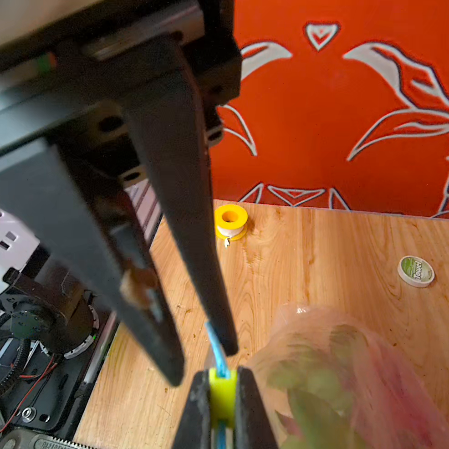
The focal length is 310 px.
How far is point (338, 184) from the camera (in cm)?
57.5
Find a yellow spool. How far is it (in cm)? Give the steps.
Location: (231, 217)
Endpoints: (231, 204), (231, 240)
Span in pixels = 240 - 204 = 36 px
True span: about 6.0 cm
Distance = focal length * true span / span in pixels = 310 * 6.0 / 36 = 51.7 cm
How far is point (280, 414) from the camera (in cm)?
29.0
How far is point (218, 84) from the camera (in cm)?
10.8
